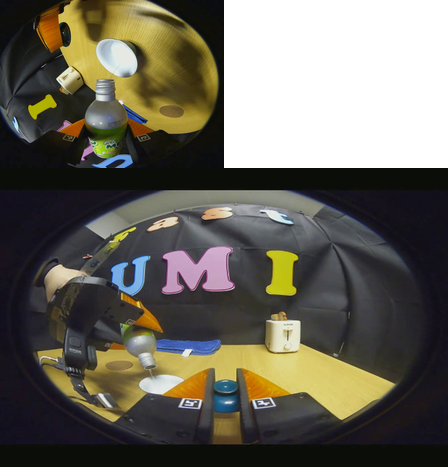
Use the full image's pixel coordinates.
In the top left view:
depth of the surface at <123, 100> Approx. 38.7 cm.
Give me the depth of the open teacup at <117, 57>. Approx. 13.9 cm.
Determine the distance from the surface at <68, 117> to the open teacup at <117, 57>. Approx. 52.2 cm.
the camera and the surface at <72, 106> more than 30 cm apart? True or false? True.
